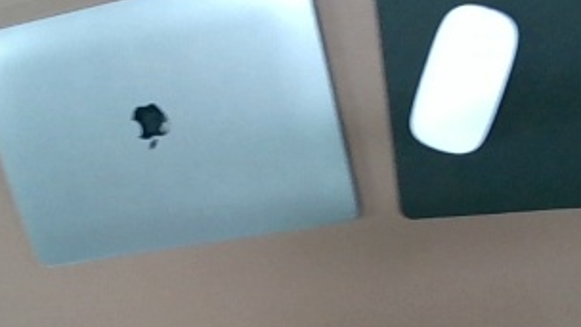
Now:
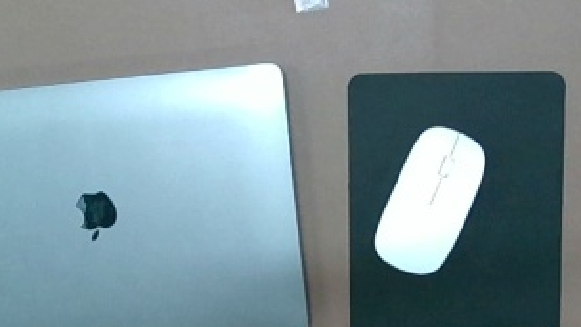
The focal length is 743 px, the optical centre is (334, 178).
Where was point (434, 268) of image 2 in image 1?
[474, 146]
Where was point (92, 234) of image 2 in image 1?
[150, 143]
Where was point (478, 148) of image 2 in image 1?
[508, 21]
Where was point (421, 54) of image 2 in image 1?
out of view
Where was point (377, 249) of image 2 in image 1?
[414, 133]
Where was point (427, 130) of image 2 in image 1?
[454, 9]
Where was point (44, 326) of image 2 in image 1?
[123, 228]
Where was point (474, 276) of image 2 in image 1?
[516, 149]
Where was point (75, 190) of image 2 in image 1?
[129, 104]
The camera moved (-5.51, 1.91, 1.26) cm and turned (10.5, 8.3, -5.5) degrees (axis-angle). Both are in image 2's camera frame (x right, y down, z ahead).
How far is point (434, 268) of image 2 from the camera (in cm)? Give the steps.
Match in image 1: (474, 146)
Lens distortion: small
Without the rotation = (474, 146) rotated by (-10.5, -8.3, 5.5) degrees = (361, 291)
Disparity in x = 361 - 434 = -73 px
Pixels from centre = 361 - 334 = 27 px
Depth = (focal length * move right - pixels from centre * move ahead) / disparity = (743 * (-5.51) - 27 * 1.26) / (-73) = (-4093.93 - 34.02) / (-73) = -4127.95 / (-73) = 56.5 cm
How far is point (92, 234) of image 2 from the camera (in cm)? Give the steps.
Match in image 1: (150, 143)
Lens distortion: small
Without the rotation = (150, 143) rotated by (-10.5, -8.3, 5.5) degrees = (27, 258)
Disparity in x = 27 - 92 = -65 px
Pixels from centre = 27 - 334 = -307 px
Depth = (focal length * move right - pixels from centre * move ahead) / disparity = (743 * (-5.51) - (-307) * 1.26) / (-65) = (-4093.93 - (-386.82)) / (-65) = -3707.11 / (-65) = 57.0 cm
